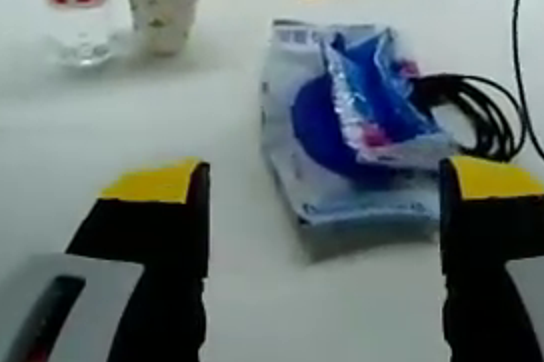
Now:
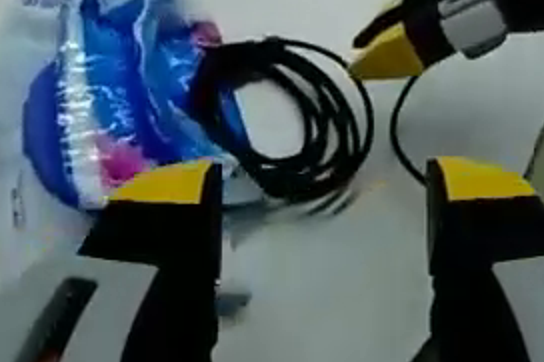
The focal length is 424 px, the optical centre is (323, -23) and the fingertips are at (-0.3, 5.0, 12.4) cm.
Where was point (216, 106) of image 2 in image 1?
[430, 116]
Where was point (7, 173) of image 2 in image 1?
[287, 146]
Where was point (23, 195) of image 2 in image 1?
[299, 160]
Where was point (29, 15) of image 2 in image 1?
[288, 47]
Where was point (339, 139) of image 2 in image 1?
[499, 148]
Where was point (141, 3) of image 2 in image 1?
[375, 43]
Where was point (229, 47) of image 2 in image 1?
[424, 78]
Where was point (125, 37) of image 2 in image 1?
[364, 65]
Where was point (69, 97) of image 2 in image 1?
[338, 97]
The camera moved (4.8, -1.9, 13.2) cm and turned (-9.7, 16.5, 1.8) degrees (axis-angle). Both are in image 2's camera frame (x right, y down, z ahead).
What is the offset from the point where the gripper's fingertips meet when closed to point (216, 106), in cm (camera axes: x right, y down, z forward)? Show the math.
In image 1: (430, 116)
Lens distortion: too large to triangulate
Depth by eye ≈ 22.2 cm
Right of the camera ≈ -5.9 cm
Down from the camera ≈ 7.1 cm
Offset = (right, down, depth) - fingertips = (-5.9, 7.1, 22.2) - (-0.3, 5.0, 12.4) = (-5.6, 2.1, 9.8) cm
Between the fingers? no
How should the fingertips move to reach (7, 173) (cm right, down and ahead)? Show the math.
In image 1: (287, 146)
Lens distortion: too large to triangulate
Depth by eye ≈ 14.4 cm
Right of the camera ≈ -15.2 cm
Down from the camera ≈ 9.4 cm
Offset = (right, down, depth) - fingertips = (-15.2, 9.4, 14.4) - (-0.3, 5.0, 12.4) = (-14.9, 4.4, 2.0) cm
Between the fingers? no
